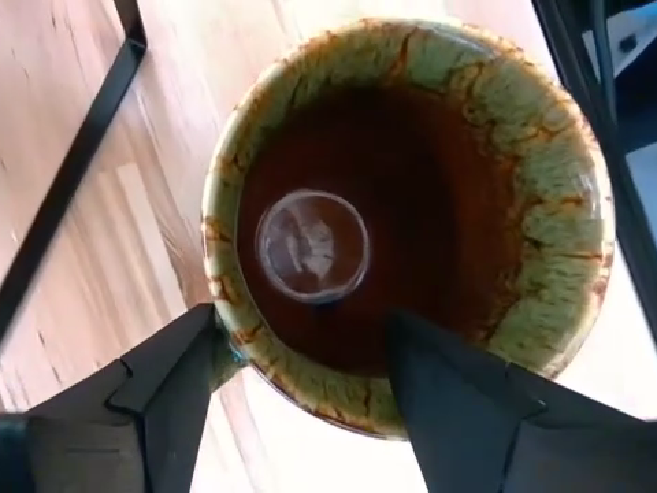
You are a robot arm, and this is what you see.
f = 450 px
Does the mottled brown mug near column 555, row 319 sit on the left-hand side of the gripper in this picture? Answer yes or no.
no
